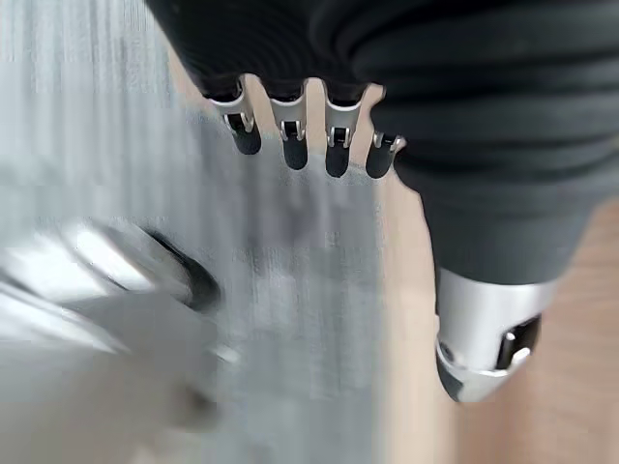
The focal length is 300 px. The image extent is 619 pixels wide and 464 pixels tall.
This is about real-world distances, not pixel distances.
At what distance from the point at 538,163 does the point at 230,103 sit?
4.58 inches

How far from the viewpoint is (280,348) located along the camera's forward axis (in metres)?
0.630

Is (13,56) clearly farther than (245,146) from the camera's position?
Yes

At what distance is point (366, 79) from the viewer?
65mm

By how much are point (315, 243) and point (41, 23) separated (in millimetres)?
593

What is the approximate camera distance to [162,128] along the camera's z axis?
0.543 m

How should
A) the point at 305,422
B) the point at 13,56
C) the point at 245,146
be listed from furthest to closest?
the point at 305,422 → the point at 13,56 → the point at 245,146

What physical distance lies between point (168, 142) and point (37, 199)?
0.220 metres

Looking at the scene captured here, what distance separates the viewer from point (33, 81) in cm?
47.7

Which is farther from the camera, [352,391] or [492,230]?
[352,391]

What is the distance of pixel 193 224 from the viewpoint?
0.562 m

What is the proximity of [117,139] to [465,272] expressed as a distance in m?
0.615

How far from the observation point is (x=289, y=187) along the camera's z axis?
2.072ft

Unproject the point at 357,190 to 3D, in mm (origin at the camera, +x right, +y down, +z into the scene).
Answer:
(87, -128, 662)

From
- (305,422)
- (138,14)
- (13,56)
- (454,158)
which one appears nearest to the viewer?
(454,158)

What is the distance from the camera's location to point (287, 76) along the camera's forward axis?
0.077 meters

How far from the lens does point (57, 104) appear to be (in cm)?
48.8

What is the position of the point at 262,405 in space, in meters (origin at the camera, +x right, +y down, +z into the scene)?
(-0.111, 0.318, 0.618)

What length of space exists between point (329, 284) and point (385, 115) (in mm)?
620

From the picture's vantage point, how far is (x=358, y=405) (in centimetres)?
70.6

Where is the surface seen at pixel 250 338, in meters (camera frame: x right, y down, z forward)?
(-0.131, 0.178, 0.600)

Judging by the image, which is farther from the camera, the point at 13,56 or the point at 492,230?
the point at 13,56

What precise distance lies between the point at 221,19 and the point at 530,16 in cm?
5.7
